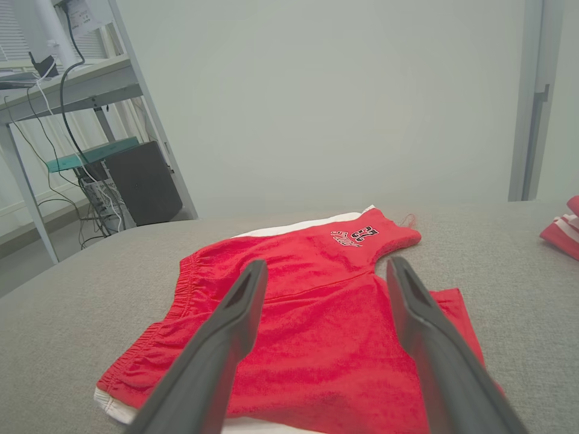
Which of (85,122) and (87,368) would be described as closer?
(87,368)

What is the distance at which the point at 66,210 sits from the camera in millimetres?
2186

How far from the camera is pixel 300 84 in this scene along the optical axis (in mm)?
780

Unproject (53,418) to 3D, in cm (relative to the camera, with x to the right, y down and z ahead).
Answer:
(-19.7, 16.8, 24.9)

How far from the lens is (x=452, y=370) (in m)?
0.062

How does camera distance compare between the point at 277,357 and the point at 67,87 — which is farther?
the point at 67,87

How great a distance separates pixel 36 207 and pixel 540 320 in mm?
1822

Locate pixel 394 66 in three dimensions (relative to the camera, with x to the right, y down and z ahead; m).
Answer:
(0.241, -0.346, 0.687)

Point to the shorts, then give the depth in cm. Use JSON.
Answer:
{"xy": [323, 319], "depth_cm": 27.3}

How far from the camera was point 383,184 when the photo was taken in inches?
31.13

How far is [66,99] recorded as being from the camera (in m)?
1.126

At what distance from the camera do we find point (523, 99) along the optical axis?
615 millimetres

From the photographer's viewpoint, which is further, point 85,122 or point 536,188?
point 85,122

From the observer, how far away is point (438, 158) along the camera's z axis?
0.715 metres

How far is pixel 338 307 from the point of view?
27.8cm

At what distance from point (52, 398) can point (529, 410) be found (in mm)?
387

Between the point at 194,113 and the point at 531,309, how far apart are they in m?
0.929

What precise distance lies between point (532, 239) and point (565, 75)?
501mm
